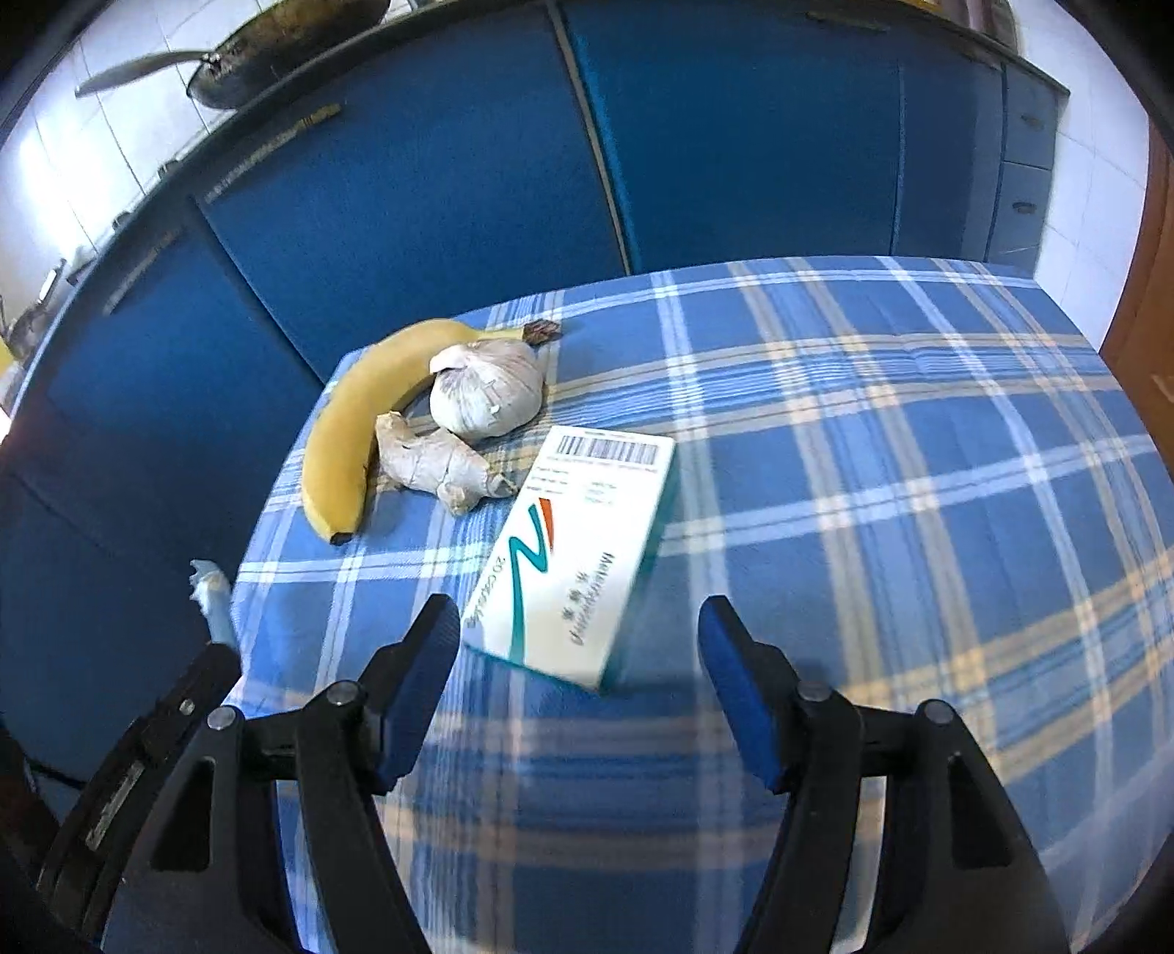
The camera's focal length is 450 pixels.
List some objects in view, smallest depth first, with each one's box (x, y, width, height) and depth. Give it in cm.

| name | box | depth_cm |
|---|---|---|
| ginger root | [375, 412, 142, 103] | 17.5 |
| white garlic bulb | [429, 339, 115, 104] | 18.4 |
| yellow banana | [301, 318, 257, 226] | 22.1 |
| blue cabinet | [205, 6, 418, 373] | 33.5 |

